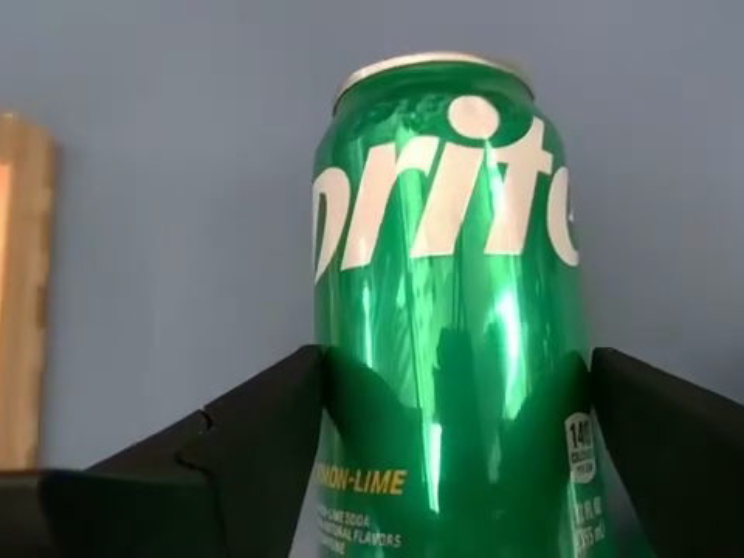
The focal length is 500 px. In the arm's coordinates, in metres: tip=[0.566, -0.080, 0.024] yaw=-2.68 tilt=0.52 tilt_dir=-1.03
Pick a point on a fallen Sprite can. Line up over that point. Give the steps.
Fallen Sprite can: at (447, 295)
Where the gripper would land: (460, 371)
Error right in the picture: about -0.002 m
Error up in the picture: about 0.013 m
Picture right, in the arm's axes = (cos(yaw), sin(yaw)) = (cos(-2.68), sin(-2.68)) = (-0.895, -0.445)
Picture up, in the arm's axes = (-sin(yaw), cos(yaw)) = (0.445, -0.895)
Move = error right * picture right + error up * picture up = -0.002 * (-0.895, -0.445) + 0.013 * (0.445, -0.895) = (0.008, -0.011) m
Target = tip + move = (0.566, -0.080) + (0.008, -0.011) = (0.574, -0.091) m
Distance to move = sqrt(0.008^2 + (-0.011)^2) = 0.014 m
Lined up before the move (within 0.02 m)? 0.014 < 0.02, so yes
